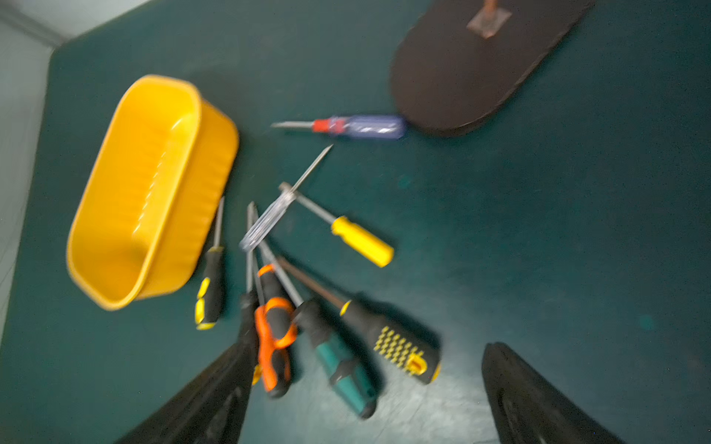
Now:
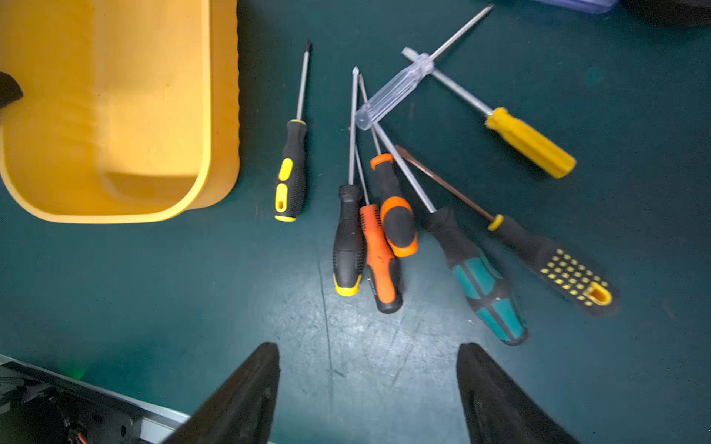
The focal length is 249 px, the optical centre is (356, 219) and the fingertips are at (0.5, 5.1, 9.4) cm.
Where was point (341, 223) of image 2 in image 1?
[242, 325]
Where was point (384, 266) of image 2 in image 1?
[268, 358]
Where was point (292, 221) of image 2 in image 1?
[212, 326]
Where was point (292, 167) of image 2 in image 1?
[209, 285]
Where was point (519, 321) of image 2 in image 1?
[362, 395]
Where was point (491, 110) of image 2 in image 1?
[334, 220]
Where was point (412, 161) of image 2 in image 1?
[287, 267]
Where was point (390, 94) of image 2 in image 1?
[263, 222]
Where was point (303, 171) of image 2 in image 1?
[220, 284]
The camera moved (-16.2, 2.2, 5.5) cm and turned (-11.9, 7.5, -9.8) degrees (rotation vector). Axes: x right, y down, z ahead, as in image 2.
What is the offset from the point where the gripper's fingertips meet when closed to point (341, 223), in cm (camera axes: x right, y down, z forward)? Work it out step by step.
In image 1: (242, 325)
Lens distortion: small
Corrected for the turn = (242, 325) rotated by (11.9, -7.5, 9.8) degrees = (195, 250)
Parallax in x = 195 - 341 = -146 px
Pixels from centre = 195 - 356 = -161 px
Depth = (focal length · move right - pixels from centre · move ahead) / parallax = (249 · (-16.2) - (-161) · 5.5) / (-146) = (-4033.8 - (-885.5)) / (-146) = -3148.3 / (-146) = 21.6 cm
Right of the camera = (x - centre x) · depth / focal length = (341 - 356) · 21.6 / 249 = -1.3 cm
Down from the camera = (y - centre y) · depth / focal length = (223 - 219) · 21.6 / 249 = 0.3 cm
Offset = (right, down, depth) - fingertips = (-1.3, 0.3, 21.6) - (0.5, 5.1, 9.4) = (-1.8, -4.8, 12.2) cm
Would the fingertips close on that exact spot? no
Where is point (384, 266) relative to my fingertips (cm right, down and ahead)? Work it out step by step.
In image 1: (268, 358)
Lens distortion: small
Corrected for the turn = (268, 358) rotated by (11.9, -7.5, 9.8) degrees = (221, 284)
Parallax in x = 221 - 384 = -163 px
Pixels from centre = 221 - 356 = -135 px
Depth = (focal length · move right - pixels from centre · move ahead) / parallax = (249 · (-16.2) - (-135) · 5.5) / (-163) = (-4033.8 - (-742.5)) / (-163) = -3291.3 / (-163) = 20.2 cm
Right of the camera ≈ 2.2 cm
Down from the camera ≈ 3.6 cm
Offset = (right, down, depth) - fingertips = (2.2, 3.6, 20.2) - (0.5, 5.1, 9.4) = (1.7, -1.5, 10.8) cm
Would the fingertips close on that exact spot? no
